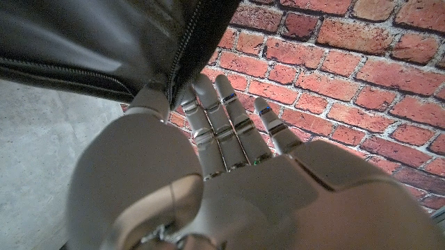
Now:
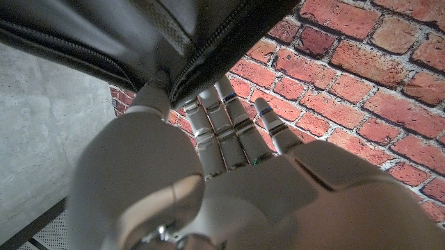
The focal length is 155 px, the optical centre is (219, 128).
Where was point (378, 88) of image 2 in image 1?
[367, 57]
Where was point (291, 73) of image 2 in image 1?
[282, 59]
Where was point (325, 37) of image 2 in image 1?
[308, 19]
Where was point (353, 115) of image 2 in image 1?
[348, 88]
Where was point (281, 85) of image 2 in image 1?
[275, 72]
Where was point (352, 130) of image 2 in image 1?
[349, 101]
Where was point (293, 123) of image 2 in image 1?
[292, 106]
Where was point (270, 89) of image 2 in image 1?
[265, 77]
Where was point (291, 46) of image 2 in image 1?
[277, 34]
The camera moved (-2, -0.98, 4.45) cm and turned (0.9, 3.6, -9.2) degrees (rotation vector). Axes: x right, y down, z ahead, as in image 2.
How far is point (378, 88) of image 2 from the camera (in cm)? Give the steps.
In image 1: (367, 57)
Lens distortion: small, but non-square pixels can throw off triangulation
Depth ≈ 42.9 cm
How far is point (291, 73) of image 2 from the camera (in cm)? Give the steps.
In image 1: (282, 59)
Lens distortion: small, but non-square pixels can throw off triangulation
Depth ≈ 49.6 cm
